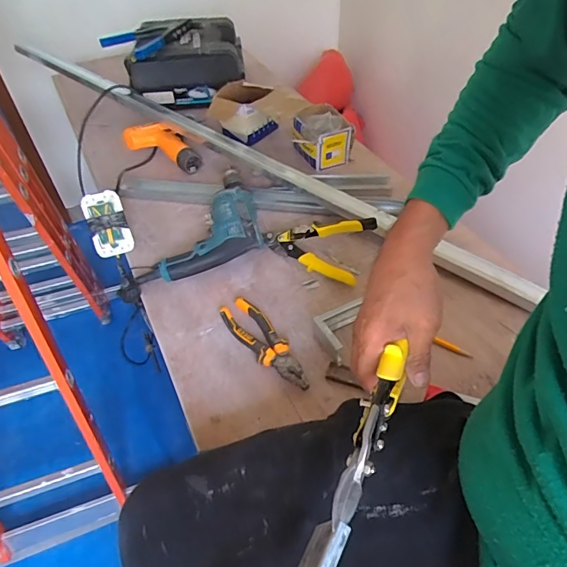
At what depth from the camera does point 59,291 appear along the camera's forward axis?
141.8 cm

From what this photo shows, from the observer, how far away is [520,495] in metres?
0.25

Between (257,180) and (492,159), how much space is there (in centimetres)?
60.0

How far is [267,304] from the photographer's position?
0.70 m

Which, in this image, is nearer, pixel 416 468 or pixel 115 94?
pixel 416 468

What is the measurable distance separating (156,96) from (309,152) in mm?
466

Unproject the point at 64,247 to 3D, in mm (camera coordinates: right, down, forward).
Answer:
(-607, -100, 1208)

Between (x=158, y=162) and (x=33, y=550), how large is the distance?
100.6cm

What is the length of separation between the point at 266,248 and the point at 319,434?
1.381 ft

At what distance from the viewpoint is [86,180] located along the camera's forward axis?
149.0 cm

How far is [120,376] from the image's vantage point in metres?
1.30

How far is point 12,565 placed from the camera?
1002mm

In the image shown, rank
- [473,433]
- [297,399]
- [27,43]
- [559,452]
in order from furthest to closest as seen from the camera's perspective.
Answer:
[27,43] > [297,399] > [473,433] > [559,452]

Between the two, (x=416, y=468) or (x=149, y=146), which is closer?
(x=416, y=468)

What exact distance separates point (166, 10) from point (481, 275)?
41.69 inches

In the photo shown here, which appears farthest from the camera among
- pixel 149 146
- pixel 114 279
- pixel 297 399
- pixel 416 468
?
pixel 114 279

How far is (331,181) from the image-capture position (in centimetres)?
91.2

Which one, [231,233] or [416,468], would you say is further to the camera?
[231,233]

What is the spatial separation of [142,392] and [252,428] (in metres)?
0.87

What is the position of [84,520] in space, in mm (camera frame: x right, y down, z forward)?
(-503, 599, 1066)

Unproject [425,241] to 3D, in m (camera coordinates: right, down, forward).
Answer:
(0.134, -0.039, 0.406)

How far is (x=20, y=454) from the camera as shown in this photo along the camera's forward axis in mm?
1180

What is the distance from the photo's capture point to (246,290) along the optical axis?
71.8cm
